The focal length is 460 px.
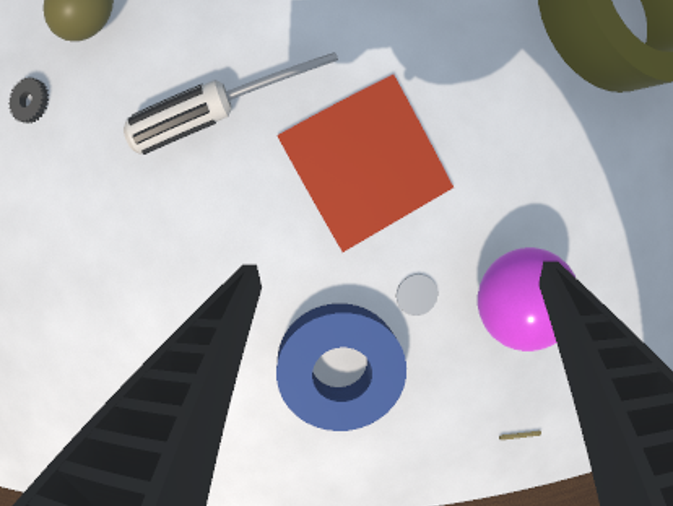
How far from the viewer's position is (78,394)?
248 mm

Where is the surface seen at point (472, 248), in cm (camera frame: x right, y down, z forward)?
(7.7, -0.2, 25.4)

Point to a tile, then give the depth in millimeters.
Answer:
(366, 161), 238 millimeters

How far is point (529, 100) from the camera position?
9.58 inches

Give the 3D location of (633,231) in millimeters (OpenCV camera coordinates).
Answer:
(198, -11, 263)

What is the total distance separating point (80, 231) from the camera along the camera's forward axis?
0.766 feet

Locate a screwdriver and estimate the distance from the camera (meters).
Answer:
[197,109], 0.209 meters

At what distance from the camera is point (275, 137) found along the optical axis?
0.235 m

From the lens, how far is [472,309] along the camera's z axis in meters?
0.260

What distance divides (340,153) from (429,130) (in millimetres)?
51

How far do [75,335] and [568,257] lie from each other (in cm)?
30.3

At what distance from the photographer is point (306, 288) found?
0.249m

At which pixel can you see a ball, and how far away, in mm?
[517, 300], 209 mm

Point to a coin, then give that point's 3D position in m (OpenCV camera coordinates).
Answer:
[416,295], at (0.045, 0.024, 0.253)

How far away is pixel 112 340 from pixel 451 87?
24.1 centimetres

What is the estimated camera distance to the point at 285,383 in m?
0.237

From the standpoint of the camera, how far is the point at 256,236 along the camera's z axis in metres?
0.243
